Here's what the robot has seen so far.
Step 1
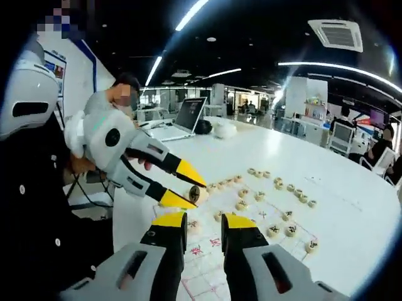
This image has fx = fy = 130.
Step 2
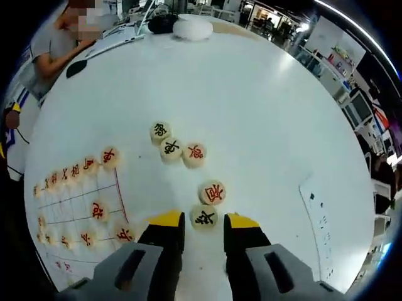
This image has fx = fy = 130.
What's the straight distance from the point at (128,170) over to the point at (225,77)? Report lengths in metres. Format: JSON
{"result_m": 0.24}

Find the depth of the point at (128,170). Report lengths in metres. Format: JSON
{"result_m": 0.14}

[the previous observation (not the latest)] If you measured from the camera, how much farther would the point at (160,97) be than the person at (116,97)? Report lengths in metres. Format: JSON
{"result_m": 4.71}

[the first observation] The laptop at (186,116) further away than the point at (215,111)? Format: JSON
{"result": false}

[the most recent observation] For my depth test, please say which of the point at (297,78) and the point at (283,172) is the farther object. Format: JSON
{"result": "point at (297,78)"}

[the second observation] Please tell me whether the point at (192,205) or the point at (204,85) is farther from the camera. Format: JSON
{"result": "point at (204,85)"}

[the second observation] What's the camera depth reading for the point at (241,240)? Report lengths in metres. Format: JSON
{"result_m": 0.07}

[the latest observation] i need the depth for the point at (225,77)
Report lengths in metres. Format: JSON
{"result_m": 0.24}

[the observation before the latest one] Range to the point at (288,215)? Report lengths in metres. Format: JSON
{"result_m": 0.22}

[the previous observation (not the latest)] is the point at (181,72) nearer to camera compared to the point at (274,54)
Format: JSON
{"result": false}

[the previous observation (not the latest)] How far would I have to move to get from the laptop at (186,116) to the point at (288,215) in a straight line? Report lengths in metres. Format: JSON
{"result_m": 0.83}

